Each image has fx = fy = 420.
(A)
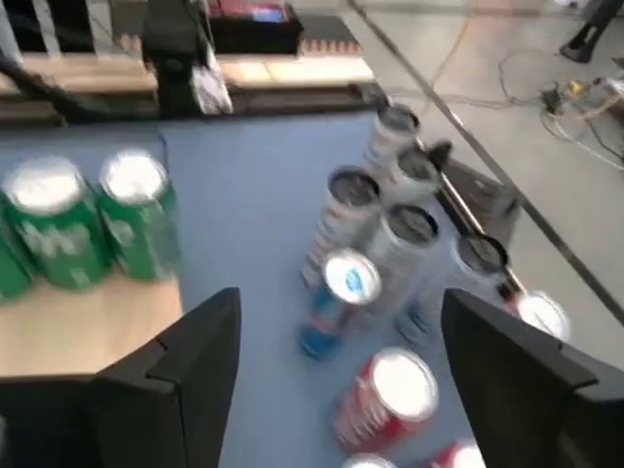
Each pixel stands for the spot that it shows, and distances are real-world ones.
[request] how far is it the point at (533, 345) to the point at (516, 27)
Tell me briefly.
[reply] Looks like 170.7 inches.
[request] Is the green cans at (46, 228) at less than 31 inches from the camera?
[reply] yes
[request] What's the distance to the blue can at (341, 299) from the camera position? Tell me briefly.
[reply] 14.5 inches from the camera.
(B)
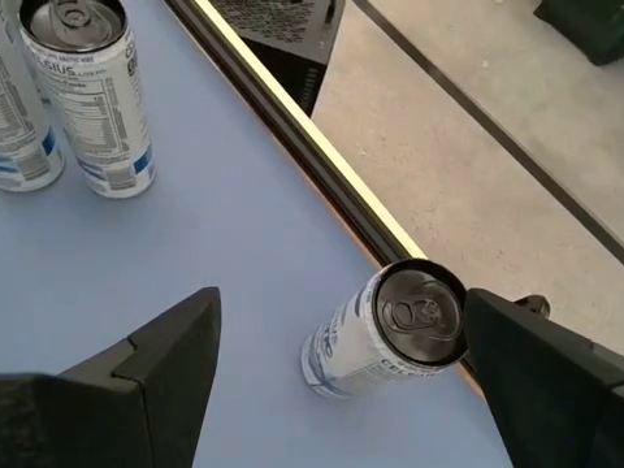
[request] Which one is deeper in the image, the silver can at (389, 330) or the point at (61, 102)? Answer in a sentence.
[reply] The point at (61, 102) lies farther out.
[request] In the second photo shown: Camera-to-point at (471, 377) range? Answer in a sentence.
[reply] The depth is 14.0 inches.
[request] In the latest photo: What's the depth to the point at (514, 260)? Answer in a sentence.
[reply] I'd say 58.0 inches.
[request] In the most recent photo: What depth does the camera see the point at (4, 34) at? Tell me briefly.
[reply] Approximately 9.3 inches.
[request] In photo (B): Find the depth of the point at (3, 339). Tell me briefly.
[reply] Close to 11.4 inches.
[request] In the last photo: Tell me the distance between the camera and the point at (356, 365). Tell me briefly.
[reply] 9.0 inches or so.
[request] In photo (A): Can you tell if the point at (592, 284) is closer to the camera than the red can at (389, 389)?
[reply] no
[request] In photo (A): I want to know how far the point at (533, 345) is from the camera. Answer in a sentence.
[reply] I'd say 2.9 inches.
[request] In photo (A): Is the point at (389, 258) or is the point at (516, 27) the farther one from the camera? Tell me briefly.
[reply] Probably the point at (516, 27).
